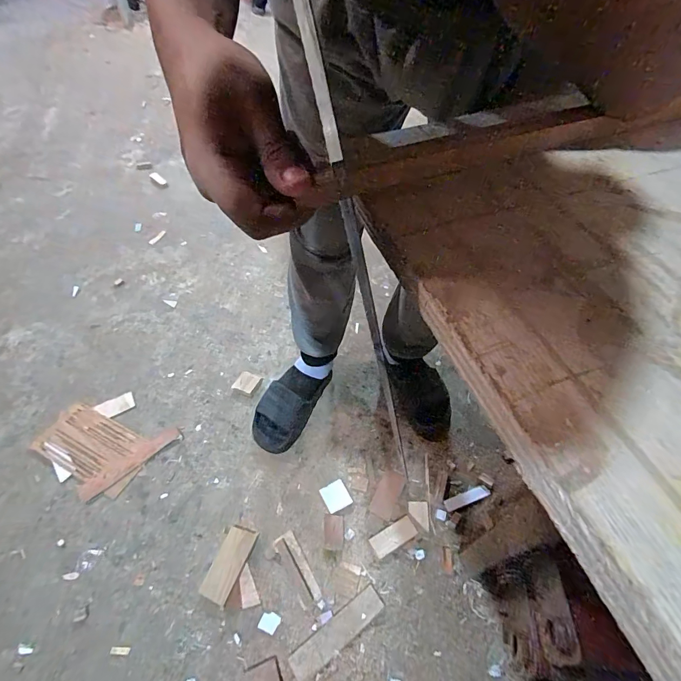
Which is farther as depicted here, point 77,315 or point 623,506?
point 77,315

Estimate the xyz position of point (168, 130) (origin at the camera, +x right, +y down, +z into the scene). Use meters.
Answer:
(-0.791, -0.965, 1.754)

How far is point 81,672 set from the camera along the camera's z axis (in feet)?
2.085

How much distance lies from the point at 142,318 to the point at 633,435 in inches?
45.57

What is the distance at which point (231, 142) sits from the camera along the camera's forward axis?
0.209m

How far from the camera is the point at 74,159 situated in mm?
1573

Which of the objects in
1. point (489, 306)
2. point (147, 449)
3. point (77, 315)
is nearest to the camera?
point (489, 306)

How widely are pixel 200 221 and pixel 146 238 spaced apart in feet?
0.604

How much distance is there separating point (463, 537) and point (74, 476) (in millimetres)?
824

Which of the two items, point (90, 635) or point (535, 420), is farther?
point (90, 635)

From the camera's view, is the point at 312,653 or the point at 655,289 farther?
the point at 312,653

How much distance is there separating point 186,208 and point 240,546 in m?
1.121

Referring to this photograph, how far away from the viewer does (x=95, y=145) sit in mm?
1660

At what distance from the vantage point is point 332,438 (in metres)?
0.877

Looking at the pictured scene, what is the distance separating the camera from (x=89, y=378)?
972 mm

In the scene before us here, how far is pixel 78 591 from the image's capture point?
698 millimetres

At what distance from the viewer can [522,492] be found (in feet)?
2.555

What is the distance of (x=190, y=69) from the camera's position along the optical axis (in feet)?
0.682

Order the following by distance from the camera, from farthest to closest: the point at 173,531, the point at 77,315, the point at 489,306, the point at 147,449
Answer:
the point at 77,315 > the point at 147,449 > the point at 173,531 > the point at 489,306

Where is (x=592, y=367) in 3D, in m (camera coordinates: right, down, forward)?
(0.100, 0.011, 0.151)

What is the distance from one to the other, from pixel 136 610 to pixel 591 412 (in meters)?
0.850

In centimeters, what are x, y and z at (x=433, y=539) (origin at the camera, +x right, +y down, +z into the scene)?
(18.5, 39.4, 75.6)

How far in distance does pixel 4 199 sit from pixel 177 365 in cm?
108.2
